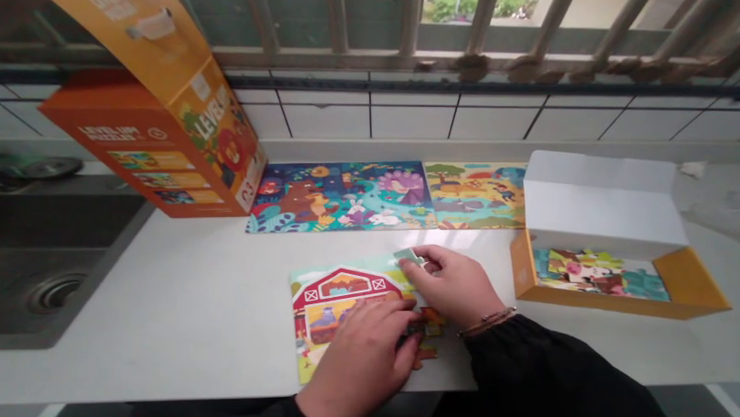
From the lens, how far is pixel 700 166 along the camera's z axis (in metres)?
0.583

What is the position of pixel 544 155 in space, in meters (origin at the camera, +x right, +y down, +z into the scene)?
(0.269, -0.106, 0.457)

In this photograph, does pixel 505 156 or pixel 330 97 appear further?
pixel 505 156

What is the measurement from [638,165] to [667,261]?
7.61 inches

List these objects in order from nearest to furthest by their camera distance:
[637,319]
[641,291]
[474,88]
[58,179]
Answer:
[637,319], [641,291], [474,88], [58,179]

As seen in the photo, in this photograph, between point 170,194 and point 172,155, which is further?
point 170,194

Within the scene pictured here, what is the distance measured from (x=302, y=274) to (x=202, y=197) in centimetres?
21.4

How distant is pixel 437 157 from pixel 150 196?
500 mm

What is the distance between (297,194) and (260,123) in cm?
18.2

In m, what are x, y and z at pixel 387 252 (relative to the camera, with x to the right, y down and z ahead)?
(0.026, 0.087, 0.429)

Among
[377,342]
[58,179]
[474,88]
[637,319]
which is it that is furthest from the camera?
[58,179]

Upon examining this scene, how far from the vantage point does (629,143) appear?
1.949 feet

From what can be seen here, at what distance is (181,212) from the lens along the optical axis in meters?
0.495

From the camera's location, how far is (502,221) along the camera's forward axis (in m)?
0.489

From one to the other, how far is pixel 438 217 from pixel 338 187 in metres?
0.201

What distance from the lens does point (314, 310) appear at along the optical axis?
0.359 meters

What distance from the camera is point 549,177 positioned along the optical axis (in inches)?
17.33

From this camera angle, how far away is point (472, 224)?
48.2 cm

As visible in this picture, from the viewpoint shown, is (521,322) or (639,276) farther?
(639,276)

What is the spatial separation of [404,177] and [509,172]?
21.6 cm

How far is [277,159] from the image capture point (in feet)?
2.076

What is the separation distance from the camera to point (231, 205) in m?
0.477

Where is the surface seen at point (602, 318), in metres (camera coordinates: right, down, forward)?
(0.301, 0.187, 0.334)
